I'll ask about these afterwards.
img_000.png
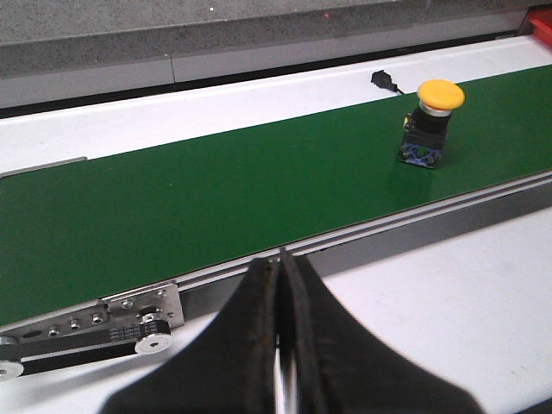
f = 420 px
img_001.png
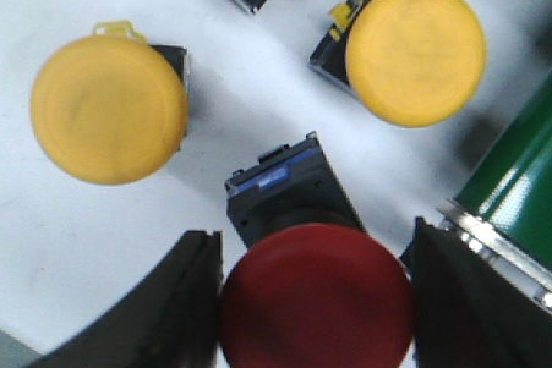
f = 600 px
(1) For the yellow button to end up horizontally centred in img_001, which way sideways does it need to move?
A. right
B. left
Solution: B
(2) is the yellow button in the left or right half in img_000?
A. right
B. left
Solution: A
